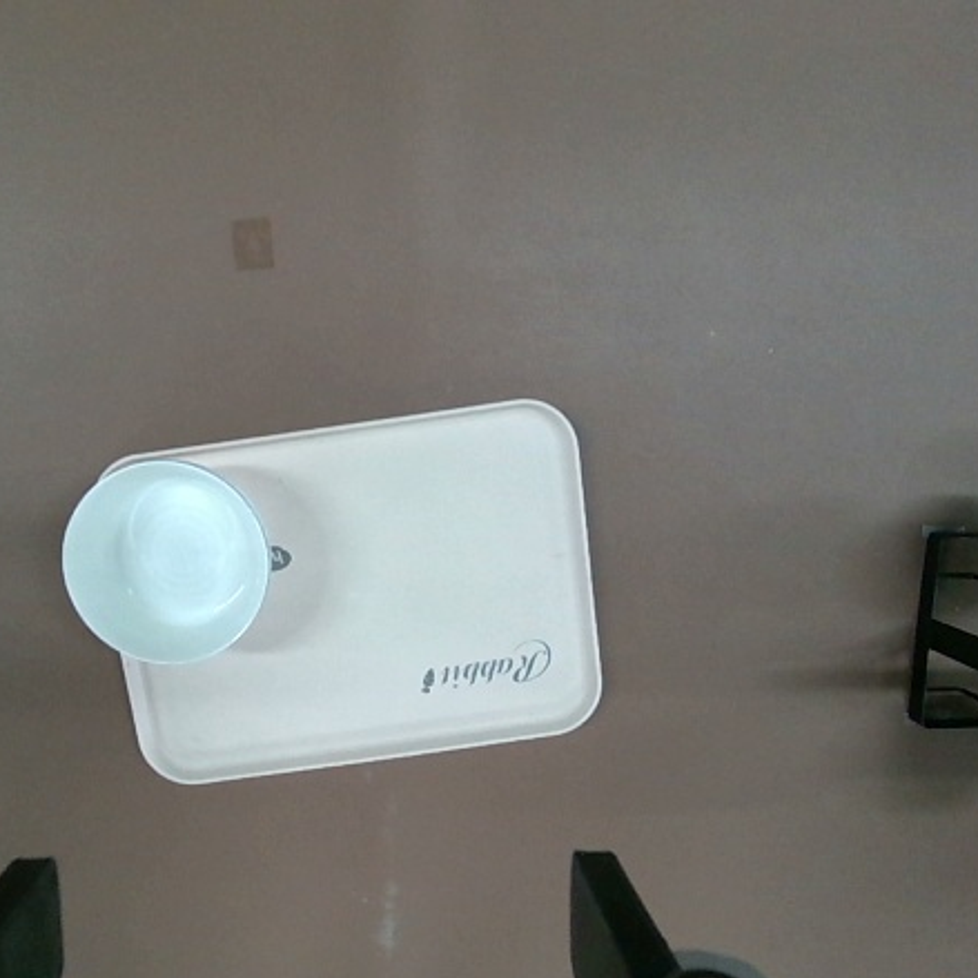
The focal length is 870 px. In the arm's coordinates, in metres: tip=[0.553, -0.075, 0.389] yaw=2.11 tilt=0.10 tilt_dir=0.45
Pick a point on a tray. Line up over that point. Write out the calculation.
Tray: at (413, 604)
Where the gripper would land: (363, 524)
Gap right in the picture ~ 0.031 m
Gap up in the picture ~ -0.053 m
Picture right, in the arm's axes = (cos(yaw), sin(yaw)) = (cos(2.11), sin(2.11)) = (-0.513, 0.858)
Picture up, in the arm's axes = (-sin(yaw), cos(yaw)) = (-0.858, -0.513)
Move = gap right * picture right + gap up * picture up = 0.031 * (-0.513, 0.858) + (-0.053) * (-0.858, -0.513) = (0.030, 0.054) m
Target = tip + move = (0.553, -0.075) + (0.030, 0.054) = (0.583, -0.021) m
Distance to move = sqrt(0.030**2 + 0.054**2) = 0.062 m
Already lined up (within 0.02 m)? 0.062 >= 0.02, so no
